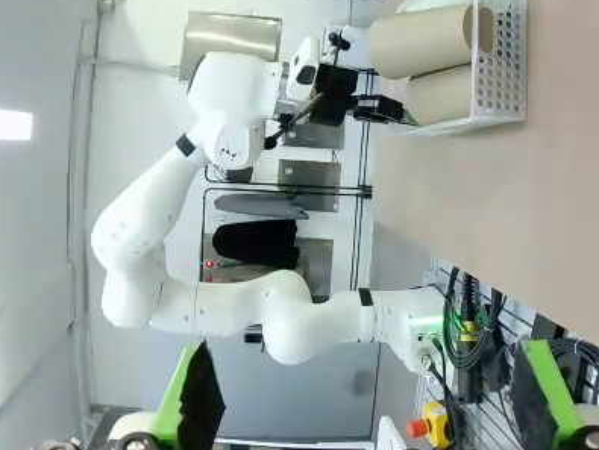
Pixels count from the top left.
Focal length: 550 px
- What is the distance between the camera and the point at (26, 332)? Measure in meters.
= 3.4
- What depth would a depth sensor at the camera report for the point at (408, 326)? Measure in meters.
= 1.1
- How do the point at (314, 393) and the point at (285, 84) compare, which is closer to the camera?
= point at (285, 84)
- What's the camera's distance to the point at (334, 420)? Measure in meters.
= 4.5
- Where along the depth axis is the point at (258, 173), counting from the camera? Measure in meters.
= 4.4
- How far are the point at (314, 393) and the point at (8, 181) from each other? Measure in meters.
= 2.9
